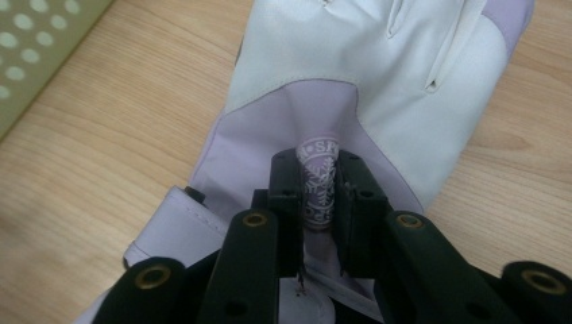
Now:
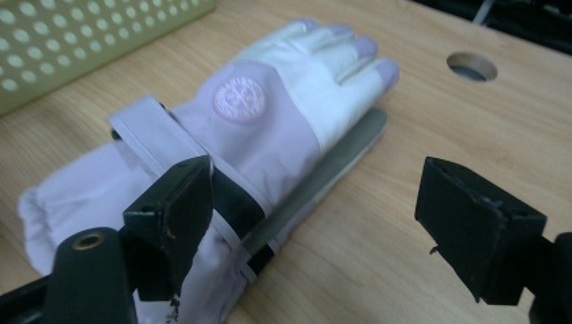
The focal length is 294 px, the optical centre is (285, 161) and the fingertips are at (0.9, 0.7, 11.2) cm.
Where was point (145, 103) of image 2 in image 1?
[171, 204]
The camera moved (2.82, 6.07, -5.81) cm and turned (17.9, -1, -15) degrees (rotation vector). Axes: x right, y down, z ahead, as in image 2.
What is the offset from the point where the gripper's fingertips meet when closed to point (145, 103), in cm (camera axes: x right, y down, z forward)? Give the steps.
Match in image 1: (171, 204)
Lens distortion: small
Without the rotation = (171, 204) rotated by (-17.9, 1, 15) degrees = (147, 269)
Shift in y = 269 - 103 = 166 px
Pixels from centre = 269 - 161 = 108 px
Depth = (focal length * move down - pixels from centre * move ahead) / shift = (294 * 6.07 - 108 * (-5.81)) / 166 = (1784.58 - (-627.48)) / 166 = 2412.06 / 166 = 14.5 cm
Right of the camera = (x - centre x) * depth / focal length = (145 - 285) * 14.5 / 294 = -6.9 cm
Down from the camera = (y - centre y) * depth / focal length = (103 - 161) * 14.5 / 294 = -2.9 cm
Offset = (right, down, depth) - fingertips = (-6.9, -2.9, 14.5) - (0.9, 0.7, 11.2) = (-7.8, -3.6, 3.3) cm
Would closing now pinch that exact spot? no
